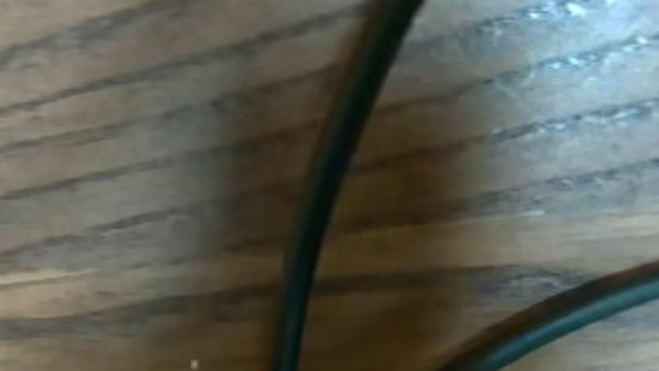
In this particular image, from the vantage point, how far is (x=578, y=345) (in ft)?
0.29

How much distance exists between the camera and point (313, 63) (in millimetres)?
88

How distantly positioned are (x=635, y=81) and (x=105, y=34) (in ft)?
0.21

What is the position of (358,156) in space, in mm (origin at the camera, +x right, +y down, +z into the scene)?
(3, -3, 89)

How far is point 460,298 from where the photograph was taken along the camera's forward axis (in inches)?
3.53

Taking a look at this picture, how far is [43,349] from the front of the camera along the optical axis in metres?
0.10

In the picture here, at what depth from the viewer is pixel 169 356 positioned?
0.306 ft

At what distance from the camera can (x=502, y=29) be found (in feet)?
0.28

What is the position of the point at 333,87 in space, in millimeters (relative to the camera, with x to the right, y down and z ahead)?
(0, -11, 88)

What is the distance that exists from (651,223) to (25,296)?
80 mm

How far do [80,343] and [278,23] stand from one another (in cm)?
4.9

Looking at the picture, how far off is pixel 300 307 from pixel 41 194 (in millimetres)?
36

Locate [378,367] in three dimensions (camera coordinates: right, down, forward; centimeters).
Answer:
(0.6, 2.4, 9.1)

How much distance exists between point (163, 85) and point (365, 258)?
33 mm

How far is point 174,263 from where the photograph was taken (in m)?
0.09

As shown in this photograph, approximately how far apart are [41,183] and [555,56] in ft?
0.21

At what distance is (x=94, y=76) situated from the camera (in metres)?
0.09

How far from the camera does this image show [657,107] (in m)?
0.09
